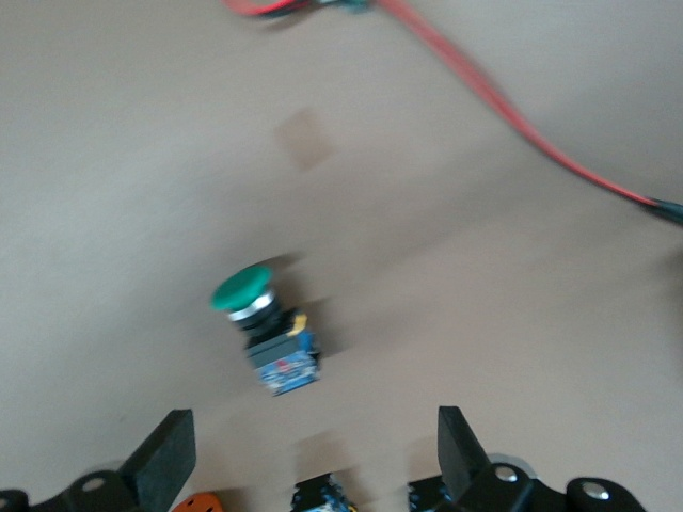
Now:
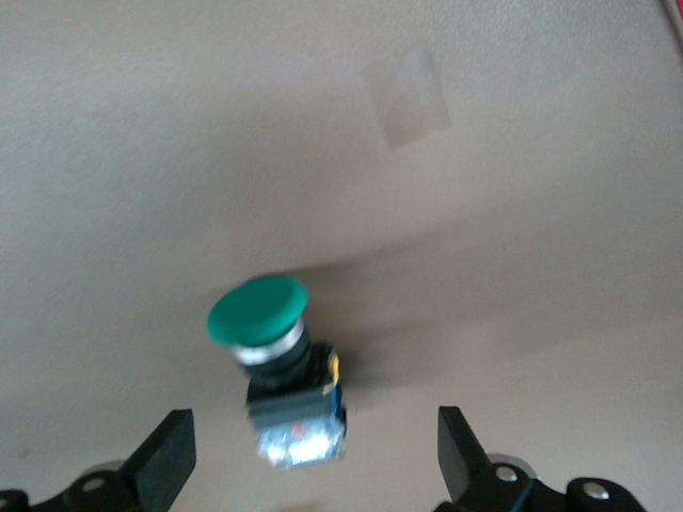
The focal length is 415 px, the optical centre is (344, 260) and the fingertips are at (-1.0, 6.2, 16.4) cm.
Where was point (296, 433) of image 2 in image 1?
[281, 367]
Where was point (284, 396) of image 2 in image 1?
[268, 341]
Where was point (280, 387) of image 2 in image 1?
[264, 336]
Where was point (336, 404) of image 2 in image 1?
[308, 345]
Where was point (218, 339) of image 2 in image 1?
[217, 309]
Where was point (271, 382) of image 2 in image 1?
[258, 333]
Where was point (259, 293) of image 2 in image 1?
[239, 277]
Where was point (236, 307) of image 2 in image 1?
[226, 288]
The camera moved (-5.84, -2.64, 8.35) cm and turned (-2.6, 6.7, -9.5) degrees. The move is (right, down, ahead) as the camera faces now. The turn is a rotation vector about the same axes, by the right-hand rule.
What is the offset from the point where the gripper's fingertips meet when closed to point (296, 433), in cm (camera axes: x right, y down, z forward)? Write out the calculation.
Same point in image 1: (281, 367)
Lens distortion: small
With the camera's turn undone = (281, 367) rotated by (2.6, -6.7, 9.5) degrees = (216, 334)
Shift in y = 334 − 433 = -99 px
Pixels from centre = 334 − 260 = 74 px
Depth = (focal length × move down − pixels from centre × move ahead) / shift = (415 × (-2.64) − 74 × 8.35) / (-99) = (-1095.6 − 617.9) / (-99) = -1713.5 / (-99) = 17.3 cm
Right of the camera = (x − centre x) × depth / focal length = (296 − 344) × 17.3 / 415 = -2.0 cm
Down from the camera = (y − centre y) × depth / focal length = (433 − 260) × 17.3 / 415 = 7.2 cm
From the fingertips = (right, down, depth) − fingertips = (-2.0, 7.2, 17.3) − (-1.0, 6.2, 16.4) = (-1.0, 1.0, 0.9) cm
Between the fingers? maybe
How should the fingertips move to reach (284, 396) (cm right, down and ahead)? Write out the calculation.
Same point in image 1: (268, 341)
Lens distortion: small
With the camera's turn undone = (268, 341) rotated by (2.6, -6.7, 9.5) degrees = (206, 306)
Shift in y = 306 − 396 = -90 px
Pixels from centre = 306 − 260 = 46 px
Depth = (focal length × move down − pixels from centre × move ahead) / shift = (415 × (-2.64) − 46 × 8.35) / (-90) = (-1095.6 − 384.1) / (-90) = -1479.7 / (-90) = 16.4 cm
Right of the camera = (x − centre x) × depth / focal length = (284 − 344) × 16.4 / 415 = -2.4 cm
Down from the camera = (y − centre y) × depth / focal length = (396 − 260) × 16.4 / 415 = 5.4 cm
From the fingertips = (right, down, depth) − fingertips = (-2.4, 5.4, 16.4) − (-1.0, 6.2, 16.4) = (-1.4, -0.8, 0.0) cm
Between the fingers? yes
